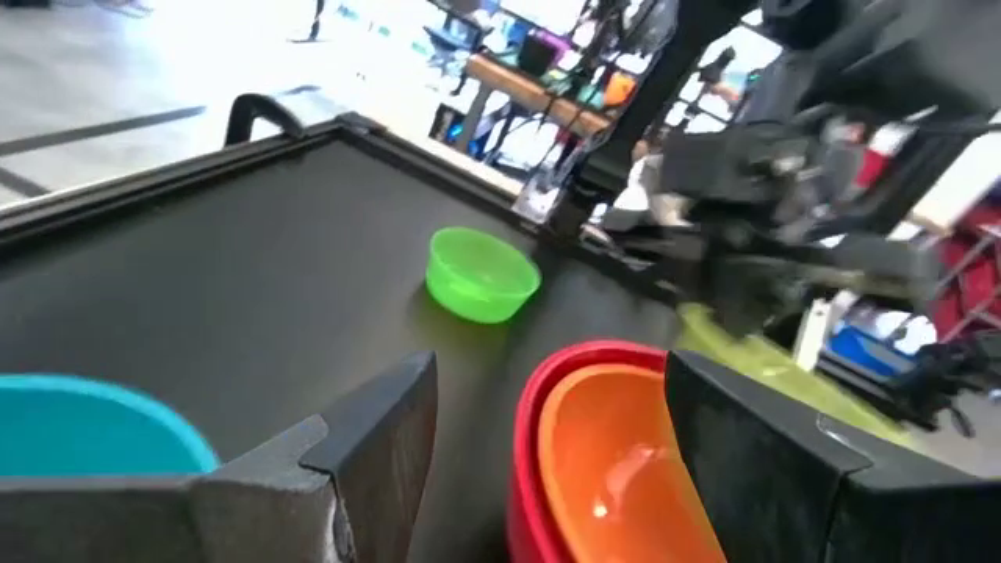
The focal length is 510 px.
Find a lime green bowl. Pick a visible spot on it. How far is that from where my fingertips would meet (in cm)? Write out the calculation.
Where the fingertips would meet: pixel (552, 375), depth ≈ 11.0 cm
Lime green bowl: pixel (480, 296), depth ≈ 49.1 cm
Ahead = object depth − fingertip depth = 49.1 − 11.0 = 38.1 cm
Right of the fingertips ≈ -3.3 cm
Down from the fingertips ≈ -1.0 cm
Distance = √(ahead² + right² + down²) = √(38.1² + (-3.3)² + (-1.0)²) = 38.3 cm
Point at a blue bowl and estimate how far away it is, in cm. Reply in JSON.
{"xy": [85, 429], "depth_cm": 23.1}
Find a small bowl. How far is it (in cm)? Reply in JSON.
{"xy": [617, 482], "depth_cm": 35.0}
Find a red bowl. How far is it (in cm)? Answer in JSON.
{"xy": [537, 538], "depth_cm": 20.8}
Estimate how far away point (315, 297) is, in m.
0.446
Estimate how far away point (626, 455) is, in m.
0.358
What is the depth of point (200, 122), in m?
2.407
